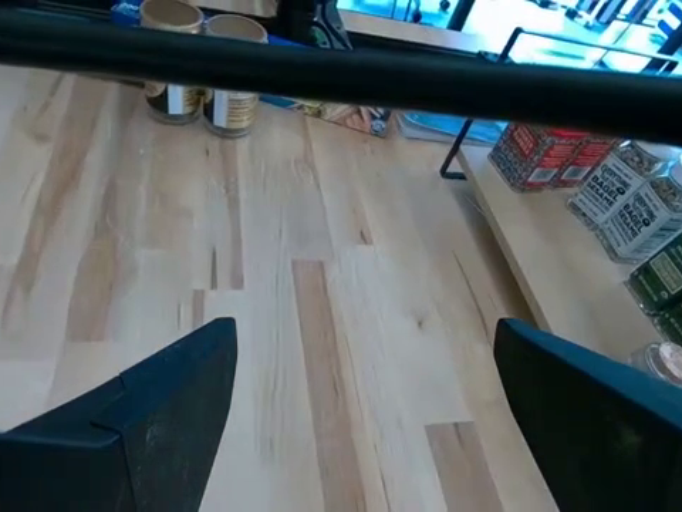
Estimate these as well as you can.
Prompt: A person stands in front of the camera, facing it. Which of their hands, right or left, is nearer to the white-lidded spice jar located at (x=179, y=105)?
Response: right

Prompt: Would a rule saying the gripper must be to the right of the white-lidded spice jar located at (x=179, y=105), in the camera's view, be satisfied?
Response: yes

